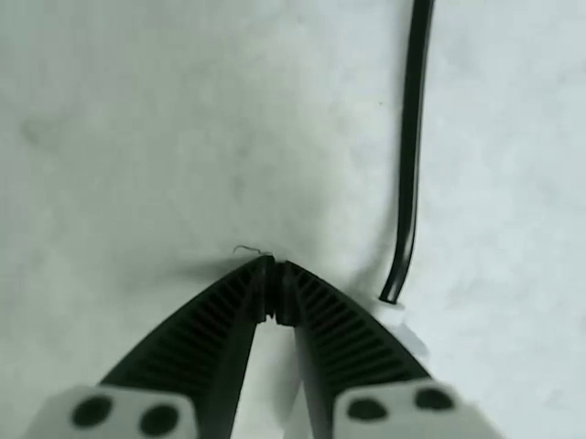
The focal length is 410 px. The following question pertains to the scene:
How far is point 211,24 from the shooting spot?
0.124m

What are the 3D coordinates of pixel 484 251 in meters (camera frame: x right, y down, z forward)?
(0.070, 0.014, 0.149)

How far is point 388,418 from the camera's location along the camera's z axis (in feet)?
0.238

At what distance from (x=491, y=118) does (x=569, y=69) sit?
0.098 feet

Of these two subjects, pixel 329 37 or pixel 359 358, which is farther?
pixel 329 37

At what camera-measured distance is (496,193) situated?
145mm

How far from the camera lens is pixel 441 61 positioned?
0.132 meters

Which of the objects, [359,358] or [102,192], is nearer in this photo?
[359,358]

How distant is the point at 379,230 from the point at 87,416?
3.99 inches

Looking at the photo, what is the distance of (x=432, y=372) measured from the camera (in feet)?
0.516

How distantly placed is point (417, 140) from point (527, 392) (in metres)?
0.113

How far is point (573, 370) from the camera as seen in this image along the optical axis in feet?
0.545

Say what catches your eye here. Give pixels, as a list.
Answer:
- black cord [410,138]

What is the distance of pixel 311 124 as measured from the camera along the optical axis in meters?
0.134

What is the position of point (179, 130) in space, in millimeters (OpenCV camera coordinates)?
(-34, -26, 130)

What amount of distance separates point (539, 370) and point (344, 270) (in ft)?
0.300

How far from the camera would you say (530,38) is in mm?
134
